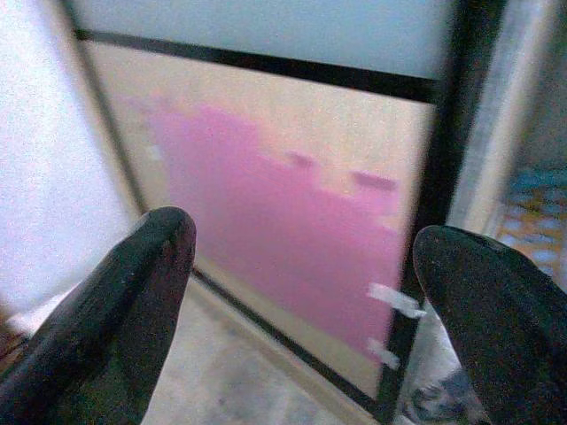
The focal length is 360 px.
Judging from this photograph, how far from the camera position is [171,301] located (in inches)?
3.22

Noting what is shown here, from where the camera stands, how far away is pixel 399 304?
46.0 centimetres

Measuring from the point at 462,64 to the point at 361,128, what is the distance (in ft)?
0.330

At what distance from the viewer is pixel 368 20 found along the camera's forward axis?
0.284 metres

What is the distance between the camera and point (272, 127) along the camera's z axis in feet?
1.408

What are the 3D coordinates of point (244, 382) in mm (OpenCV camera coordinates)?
(-100, 414, 877)

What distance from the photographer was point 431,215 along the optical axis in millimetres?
349

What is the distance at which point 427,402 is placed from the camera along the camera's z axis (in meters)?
0.653

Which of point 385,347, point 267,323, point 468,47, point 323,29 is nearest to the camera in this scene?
point 468,47

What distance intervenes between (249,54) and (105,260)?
370 mm

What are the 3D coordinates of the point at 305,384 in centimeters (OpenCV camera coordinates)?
(4.4, 40.3, 84.4)

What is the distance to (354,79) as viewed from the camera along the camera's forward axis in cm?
31.9

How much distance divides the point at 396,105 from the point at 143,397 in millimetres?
290

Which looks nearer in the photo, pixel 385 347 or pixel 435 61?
pixel 435 61

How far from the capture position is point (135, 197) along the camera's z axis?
1002 mm

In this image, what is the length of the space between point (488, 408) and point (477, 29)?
26.3 cm

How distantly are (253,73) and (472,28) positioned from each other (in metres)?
0.224

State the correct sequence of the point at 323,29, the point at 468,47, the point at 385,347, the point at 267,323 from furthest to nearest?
the point at 267,323 > the point at 385,347 > the point at 323,29 > the point at 468,47

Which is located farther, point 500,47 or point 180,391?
point 180,391

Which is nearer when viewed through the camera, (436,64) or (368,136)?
(436,64)

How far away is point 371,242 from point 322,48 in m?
0.219

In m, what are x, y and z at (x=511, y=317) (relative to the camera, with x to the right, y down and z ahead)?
(0.041, 0.019, 0.066)

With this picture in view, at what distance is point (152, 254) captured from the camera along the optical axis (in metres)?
0.071
